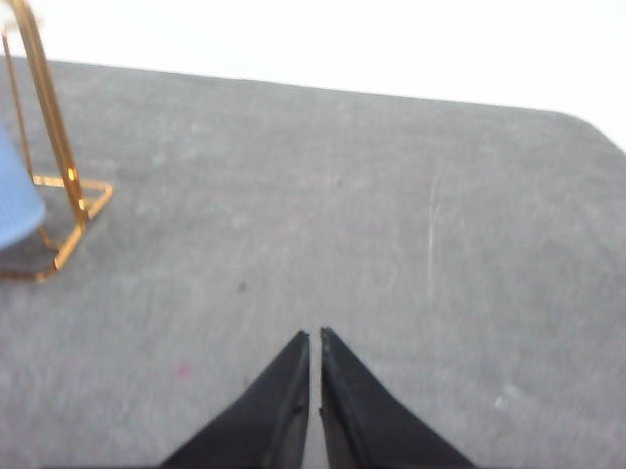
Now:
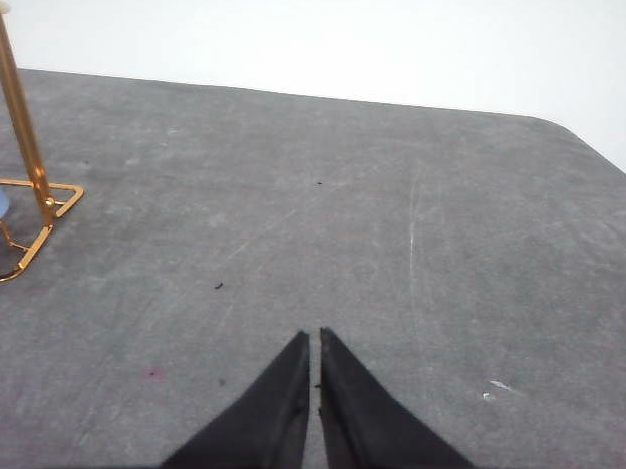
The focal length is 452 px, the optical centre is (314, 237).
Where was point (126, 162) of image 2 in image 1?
[153, 160]
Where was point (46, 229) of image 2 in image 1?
[79, 229]
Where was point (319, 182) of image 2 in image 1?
[340, 182]
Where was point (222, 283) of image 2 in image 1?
[245, 284]
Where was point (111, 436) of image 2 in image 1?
[145, 432]
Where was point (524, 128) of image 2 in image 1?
[548, 124]
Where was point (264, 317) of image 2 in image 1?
[285, 319]
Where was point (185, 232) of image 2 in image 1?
[210, 233]
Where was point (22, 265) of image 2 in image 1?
[57, 264]
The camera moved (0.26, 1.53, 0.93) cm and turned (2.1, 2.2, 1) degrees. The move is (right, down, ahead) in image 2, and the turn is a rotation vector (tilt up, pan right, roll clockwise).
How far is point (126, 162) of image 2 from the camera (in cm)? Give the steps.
Match in image 1: (153, 160)
Lens distortion: small
Without the rotation = (153, 160) rotated by (-2.1, -2.2, -1) degrees = (133, 179)
Disparity in y = 179 - 162 = 17 px
Pixels from centre = 179 - 237 = -58 px
Depth = (focal length * move down - pixels from centre * move ahead) / disparity = (452 * 1.53 - (-58) * 0.93) / 17 = (691.56 - (-53.94)) / 17 = 745.5 / 17 = 43.9 cm
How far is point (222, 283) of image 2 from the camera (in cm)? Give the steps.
Match in image 1: (245, 284)
Lens distortion: small
Without the rotation = (245, 284) rotated by (-2.1, -2.2, -1) degrees = (228, 303)
Disparity in y = 303 - 283 = 20 px
Pixels from centre = 303 - 237 = 66 px
Depth = (focal length * move down - pixels from centre * move ahead) / disparity = (452 * 1.53 - 66 * 0.93) / 20 = (691.56 - 61.38) / 20 = 630.18 / 20 = 31.5 cm
